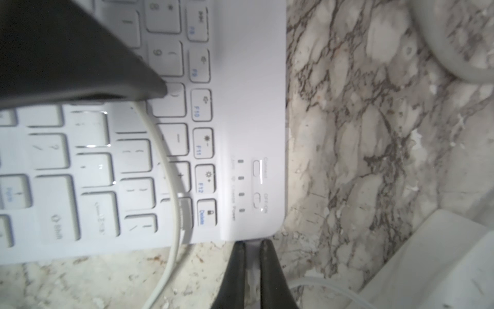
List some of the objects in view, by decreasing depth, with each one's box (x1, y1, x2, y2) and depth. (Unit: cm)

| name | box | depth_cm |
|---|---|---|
| white cable | [288, 277, 376, 309] | 11.1 |
| white keyboard | [0, 0, 286, 264] | 7.7 |

